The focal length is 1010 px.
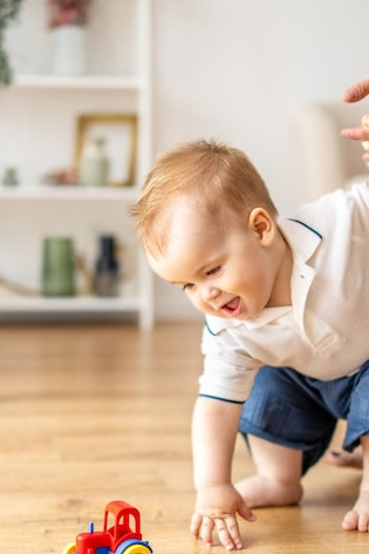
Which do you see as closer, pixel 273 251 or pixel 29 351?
pixel 273 251

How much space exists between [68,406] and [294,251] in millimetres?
866

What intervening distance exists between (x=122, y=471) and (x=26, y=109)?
7.50 feet

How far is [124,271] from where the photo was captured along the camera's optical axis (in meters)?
3.48

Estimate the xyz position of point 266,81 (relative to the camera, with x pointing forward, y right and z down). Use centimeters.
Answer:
(359, 29, -68)

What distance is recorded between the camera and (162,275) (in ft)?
3.45

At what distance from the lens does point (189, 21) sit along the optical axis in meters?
3.54

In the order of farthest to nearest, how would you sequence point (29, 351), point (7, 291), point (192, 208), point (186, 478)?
point (7, 291)
point (29, 351)
point (186, 478)
point (192, 208)

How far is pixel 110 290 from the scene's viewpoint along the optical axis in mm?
3341

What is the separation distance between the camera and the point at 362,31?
11.9 feet

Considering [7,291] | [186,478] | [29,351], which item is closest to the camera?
[186,478]

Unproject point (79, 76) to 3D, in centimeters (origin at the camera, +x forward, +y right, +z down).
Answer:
(333, -34, -65)

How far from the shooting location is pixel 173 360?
2501mm

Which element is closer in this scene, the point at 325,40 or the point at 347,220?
the point at 347,220

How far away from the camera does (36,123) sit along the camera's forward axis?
137 inches

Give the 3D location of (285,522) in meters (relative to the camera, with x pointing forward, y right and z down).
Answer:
(1.16, 0.12, 0.28)

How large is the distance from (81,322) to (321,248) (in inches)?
92.1

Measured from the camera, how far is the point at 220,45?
3562mm

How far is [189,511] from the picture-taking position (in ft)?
3.93

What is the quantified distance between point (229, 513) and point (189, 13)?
2710 mm

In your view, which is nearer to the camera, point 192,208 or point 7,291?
point 192,208

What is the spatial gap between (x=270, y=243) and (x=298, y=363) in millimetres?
171

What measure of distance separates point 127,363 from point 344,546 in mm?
1428
